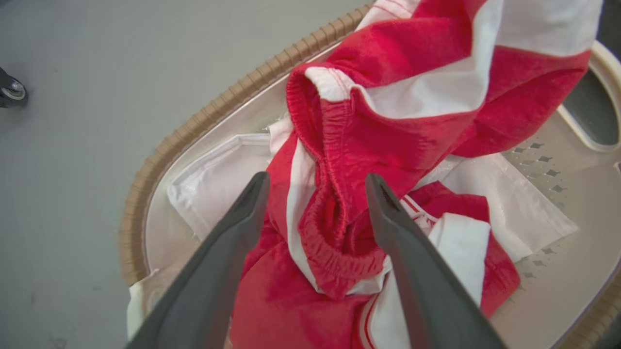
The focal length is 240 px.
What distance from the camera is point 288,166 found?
0.500 ft

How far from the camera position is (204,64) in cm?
30.1

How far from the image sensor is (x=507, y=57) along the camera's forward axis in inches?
4.78

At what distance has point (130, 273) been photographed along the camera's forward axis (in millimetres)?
118

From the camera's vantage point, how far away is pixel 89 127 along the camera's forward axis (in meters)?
0.29

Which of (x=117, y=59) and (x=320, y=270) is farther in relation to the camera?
(x=117, y=59)

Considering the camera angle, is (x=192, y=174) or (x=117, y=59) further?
(x=117, y=59)

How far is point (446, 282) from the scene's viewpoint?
0.196ft

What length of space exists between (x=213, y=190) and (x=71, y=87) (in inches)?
11.90

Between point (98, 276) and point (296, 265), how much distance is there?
0.28m

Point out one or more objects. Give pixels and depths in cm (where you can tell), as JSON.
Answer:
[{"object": "clothing", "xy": [412, 121]}, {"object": "white liner", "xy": [213, 180], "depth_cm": 16.4}]

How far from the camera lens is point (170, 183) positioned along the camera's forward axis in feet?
0.47

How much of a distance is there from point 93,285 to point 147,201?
24.2 cm

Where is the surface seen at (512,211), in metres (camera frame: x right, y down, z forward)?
(0.177, 0.040, 0.200)

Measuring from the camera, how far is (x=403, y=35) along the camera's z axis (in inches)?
5.12

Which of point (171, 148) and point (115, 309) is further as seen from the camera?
point (115, 309)

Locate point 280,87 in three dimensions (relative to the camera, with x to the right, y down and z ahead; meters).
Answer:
(-0.021, -0.054, 0.160)

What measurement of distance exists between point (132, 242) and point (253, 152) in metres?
0.09
